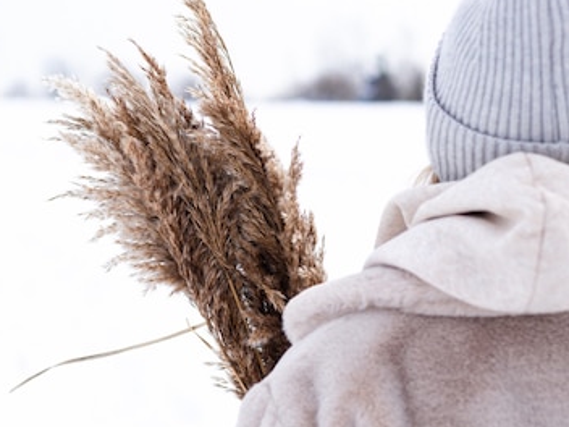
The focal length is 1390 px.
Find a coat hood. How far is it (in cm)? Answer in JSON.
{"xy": [508, 248], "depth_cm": 118.3}
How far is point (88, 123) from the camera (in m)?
1.57
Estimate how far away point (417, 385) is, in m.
1.25
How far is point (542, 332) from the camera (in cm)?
125.3
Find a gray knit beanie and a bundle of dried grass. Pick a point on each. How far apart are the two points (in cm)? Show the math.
Gray knit beanie: at (545, 71), depth ~ 125.4 cm
Bundle of dried grass: at (198, 196), depth ~ 157.0 cm
Difference in the image plane ~ 33.2 cm
Depth difference = 157.0 - 125.4 = 31.6 cm
Straight-line distance = sqrt(difference in the image plane**2 + depth difference**2) = sqrt(33.2**2 + 31.6**2) = 45.8 cm
